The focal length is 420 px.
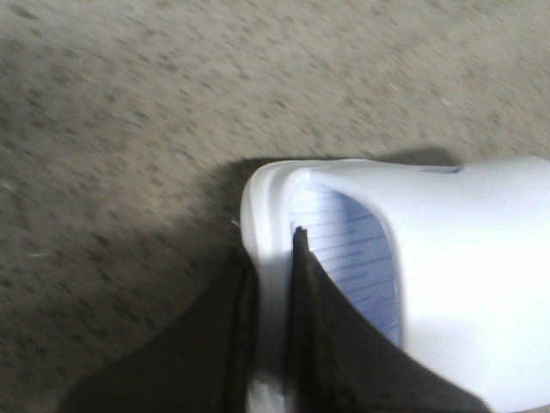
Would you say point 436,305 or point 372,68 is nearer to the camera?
point 436,305

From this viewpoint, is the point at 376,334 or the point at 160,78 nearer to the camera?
the point at 376,334

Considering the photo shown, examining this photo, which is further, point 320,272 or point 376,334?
point 320,272

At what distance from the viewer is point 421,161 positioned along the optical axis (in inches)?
7.58

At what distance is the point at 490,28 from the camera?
233 mm

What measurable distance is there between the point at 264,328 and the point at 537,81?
0.775 ft

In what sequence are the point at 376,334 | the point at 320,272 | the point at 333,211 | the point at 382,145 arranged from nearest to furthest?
the point at 376,334, the point at 320,272, the point at 333,211, the point at 382,145

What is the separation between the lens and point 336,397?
2.42 inches

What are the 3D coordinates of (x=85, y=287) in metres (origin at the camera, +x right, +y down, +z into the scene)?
(-0.052, 0.027, 0.115)

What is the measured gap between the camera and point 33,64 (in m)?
0.114

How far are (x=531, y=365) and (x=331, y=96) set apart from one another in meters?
0.114

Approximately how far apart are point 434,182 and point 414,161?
0.160ft

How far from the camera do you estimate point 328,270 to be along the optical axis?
15.5 cm

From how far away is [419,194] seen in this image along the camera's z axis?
0.139 meters

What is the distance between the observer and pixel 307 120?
0.527 ft

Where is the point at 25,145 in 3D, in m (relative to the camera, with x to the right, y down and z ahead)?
(-0.065, -0.011, 0.111)

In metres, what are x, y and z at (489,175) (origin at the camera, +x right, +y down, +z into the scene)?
(0.076, -0.004, 0.150)

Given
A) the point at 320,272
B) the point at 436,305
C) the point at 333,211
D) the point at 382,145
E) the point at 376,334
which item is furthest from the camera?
the point at 382,145

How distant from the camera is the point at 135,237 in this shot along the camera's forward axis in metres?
0.123

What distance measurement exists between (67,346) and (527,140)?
0.246 m

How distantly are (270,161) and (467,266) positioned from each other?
0.236 feet

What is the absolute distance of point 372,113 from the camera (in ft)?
0.589

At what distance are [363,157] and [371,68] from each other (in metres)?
0.040
